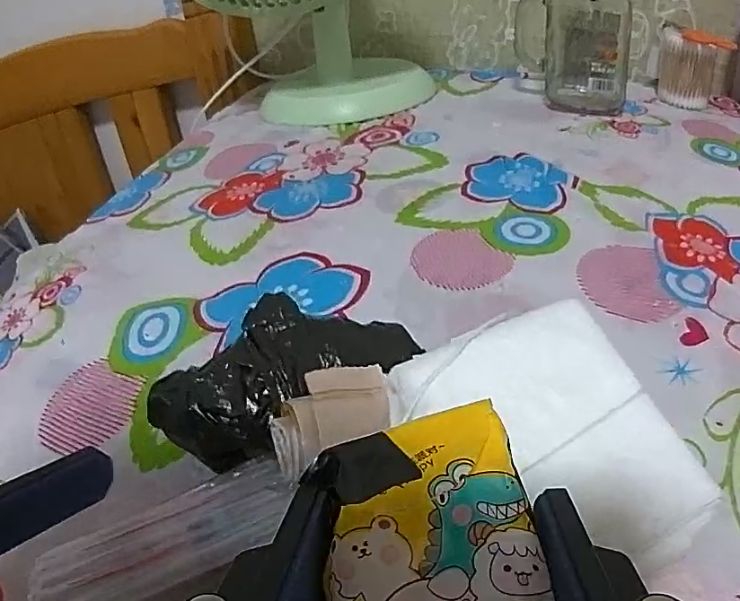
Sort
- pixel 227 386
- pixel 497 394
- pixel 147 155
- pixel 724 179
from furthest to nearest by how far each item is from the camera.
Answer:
pixel 147 155, pixel 724 179, pixel 227 386, pixel 497 394

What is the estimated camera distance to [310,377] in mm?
168

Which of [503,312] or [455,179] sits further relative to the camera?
[455,179]

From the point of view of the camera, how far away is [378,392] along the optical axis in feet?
0.53

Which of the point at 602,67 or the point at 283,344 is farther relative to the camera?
the point at 602,67

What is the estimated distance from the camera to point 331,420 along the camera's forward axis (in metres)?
0.16

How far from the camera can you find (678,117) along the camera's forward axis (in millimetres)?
432

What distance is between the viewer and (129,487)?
194 millimetres

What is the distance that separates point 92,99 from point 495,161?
614 millimetres

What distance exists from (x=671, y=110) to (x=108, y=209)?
505 millimetres

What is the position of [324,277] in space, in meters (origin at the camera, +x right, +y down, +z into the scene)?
(-0.023, -0.012, 0.284)

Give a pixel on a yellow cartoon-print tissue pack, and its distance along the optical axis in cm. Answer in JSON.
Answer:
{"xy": [446, 585], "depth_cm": 9.1}

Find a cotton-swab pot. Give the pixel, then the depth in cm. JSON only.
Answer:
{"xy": [689, 69], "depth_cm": 43.7}

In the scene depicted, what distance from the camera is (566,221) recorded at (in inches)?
11.88

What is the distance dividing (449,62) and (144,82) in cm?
39.4

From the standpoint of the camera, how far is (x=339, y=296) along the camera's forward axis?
0.883ft

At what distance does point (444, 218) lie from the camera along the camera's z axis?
12.47 inches

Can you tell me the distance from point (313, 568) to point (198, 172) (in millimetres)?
389

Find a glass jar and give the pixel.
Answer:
(585, 29)

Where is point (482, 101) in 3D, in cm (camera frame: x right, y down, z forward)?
(10.0, -18.7, 48.5)
